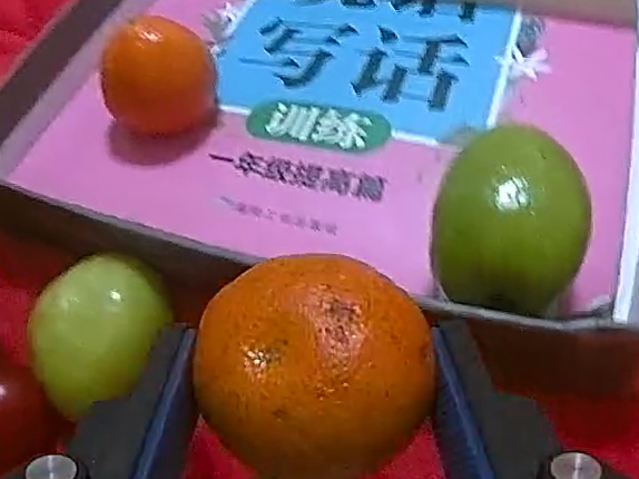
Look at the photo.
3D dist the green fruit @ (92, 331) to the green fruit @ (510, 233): 10.6 centimetres
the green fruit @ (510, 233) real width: 3.7 centimetres
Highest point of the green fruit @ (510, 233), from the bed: 4.1 centimetres
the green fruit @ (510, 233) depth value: 14.7 centimetres
